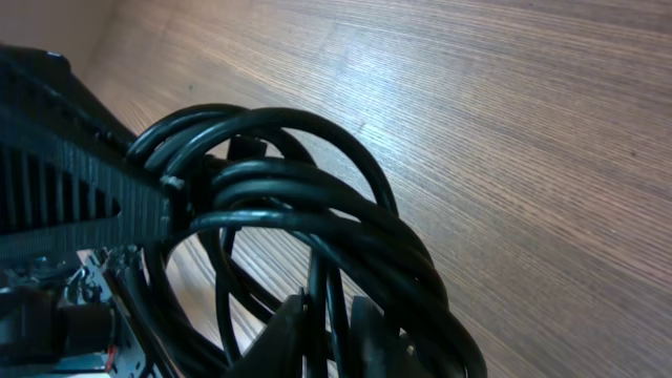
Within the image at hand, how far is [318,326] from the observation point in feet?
0.278

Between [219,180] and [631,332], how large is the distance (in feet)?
0.845

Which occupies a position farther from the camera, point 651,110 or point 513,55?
point 513,55

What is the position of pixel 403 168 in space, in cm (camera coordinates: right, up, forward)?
(6.4, 1.8, 30.6)

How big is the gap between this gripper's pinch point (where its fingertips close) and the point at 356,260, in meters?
0.022

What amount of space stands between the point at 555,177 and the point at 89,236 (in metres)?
0.273

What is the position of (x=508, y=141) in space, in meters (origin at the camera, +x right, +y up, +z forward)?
(0.137, 0.037, 0.264)

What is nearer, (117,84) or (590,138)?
(590,138)

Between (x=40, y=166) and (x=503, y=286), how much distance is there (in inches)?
10.52

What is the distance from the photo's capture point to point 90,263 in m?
0.518

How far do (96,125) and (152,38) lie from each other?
0.621 metres

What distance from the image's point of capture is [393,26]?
34.2 centimetres

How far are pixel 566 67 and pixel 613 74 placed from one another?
2.9cm

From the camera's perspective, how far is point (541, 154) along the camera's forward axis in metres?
0.250

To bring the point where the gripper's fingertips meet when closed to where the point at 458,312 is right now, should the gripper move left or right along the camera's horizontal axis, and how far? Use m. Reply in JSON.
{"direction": "right", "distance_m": 0.096}

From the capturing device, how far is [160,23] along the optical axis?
0.608 m

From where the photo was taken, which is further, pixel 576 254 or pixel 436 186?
pixel 436 186

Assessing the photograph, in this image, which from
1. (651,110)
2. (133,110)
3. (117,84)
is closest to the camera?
(651,110)

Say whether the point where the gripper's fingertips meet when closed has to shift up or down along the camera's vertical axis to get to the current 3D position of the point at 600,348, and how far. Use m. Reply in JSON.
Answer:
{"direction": "down", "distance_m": 0.065}

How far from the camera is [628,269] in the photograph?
0.212 metres

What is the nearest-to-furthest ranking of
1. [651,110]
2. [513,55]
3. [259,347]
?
[259,347] → [651,110] → [513,55]

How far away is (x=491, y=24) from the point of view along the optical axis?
0.950ft

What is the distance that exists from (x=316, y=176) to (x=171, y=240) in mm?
53

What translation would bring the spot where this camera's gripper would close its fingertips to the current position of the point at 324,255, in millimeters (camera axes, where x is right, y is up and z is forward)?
(-2, 18, -11)

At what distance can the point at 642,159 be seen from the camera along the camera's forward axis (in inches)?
8.65

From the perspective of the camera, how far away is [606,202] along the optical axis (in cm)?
22.5

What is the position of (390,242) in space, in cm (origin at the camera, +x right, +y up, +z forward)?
(1.4, -1.3, 8.3)
